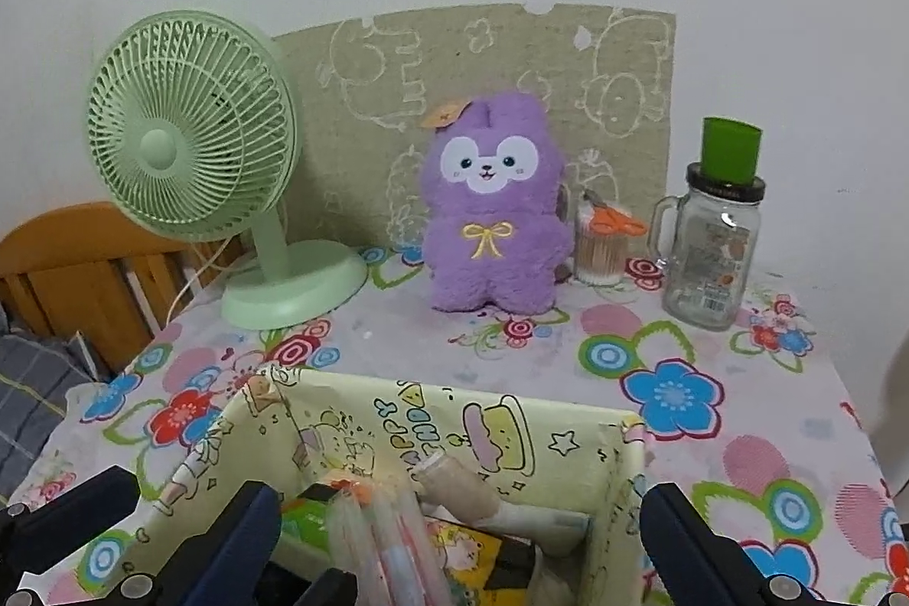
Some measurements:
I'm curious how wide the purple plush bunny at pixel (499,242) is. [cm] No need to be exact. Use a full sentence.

A gripper closing on the purple plush bunny at pixel (499,242) needs an opening of about 12 centimeters.

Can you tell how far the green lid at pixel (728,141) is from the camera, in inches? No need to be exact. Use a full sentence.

The depth of the green lid at pixel (728,141) is 12 inches.

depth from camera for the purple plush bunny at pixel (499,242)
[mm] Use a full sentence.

The purple plush bunny at pixel (499,242) lies at roughly 400 millimeters from the camera.

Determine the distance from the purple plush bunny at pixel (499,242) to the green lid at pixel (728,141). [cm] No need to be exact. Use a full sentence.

In the real scene, the purple plush bunny at pixel (499,242) and the green lid at pixel (728,141) are separated by 22 centimeters, point to point.

